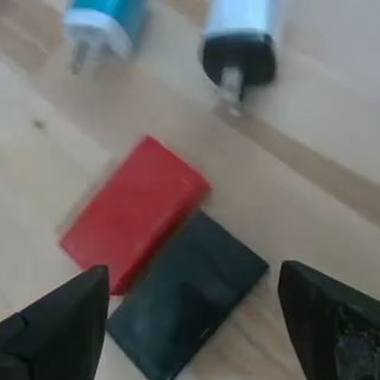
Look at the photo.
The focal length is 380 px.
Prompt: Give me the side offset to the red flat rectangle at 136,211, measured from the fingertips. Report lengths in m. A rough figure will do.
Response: That's 0.02 m left.

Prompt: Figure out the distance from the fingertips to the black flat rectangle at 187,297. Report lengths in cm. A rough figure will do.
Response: That's about 4 cm.

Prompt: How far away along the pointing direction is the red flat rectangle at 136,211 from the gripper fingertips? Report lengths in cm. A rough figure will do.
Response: Still 5 cm.

